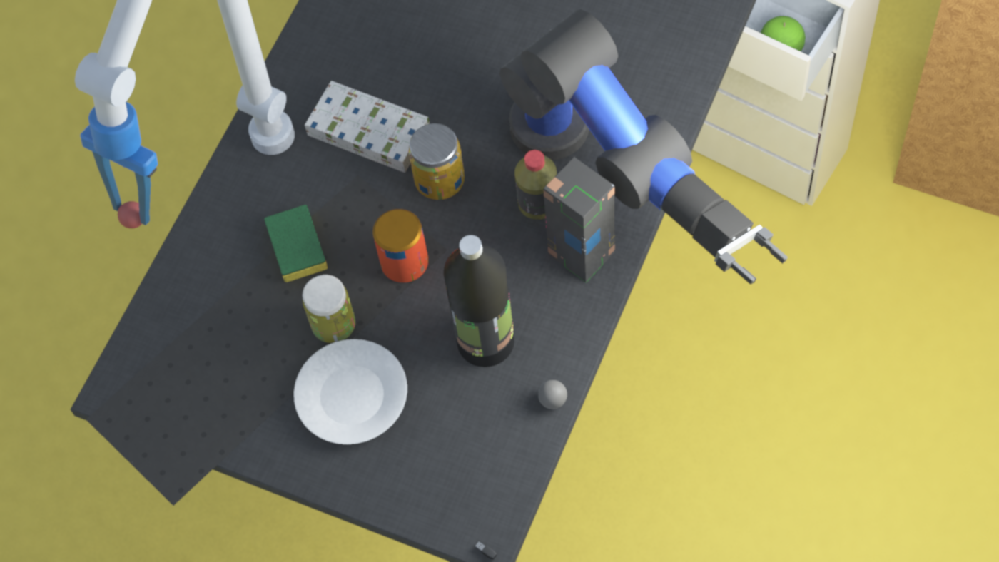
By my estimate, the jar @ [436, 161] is 2.8m from the camera.
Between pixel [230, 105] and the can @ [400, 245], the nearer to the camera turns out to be the can @ [400, 245].
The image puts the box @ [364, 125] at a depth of 2.9m.
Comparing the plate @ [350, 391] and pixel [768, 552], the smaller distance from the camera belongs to the plate @ [350, 391].
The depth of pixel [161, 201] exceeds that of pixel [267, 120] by 1.1m.
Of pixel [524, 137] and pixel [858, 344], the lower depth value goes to pixel [524, 137].
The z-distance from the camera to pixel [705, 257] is 3.7m.
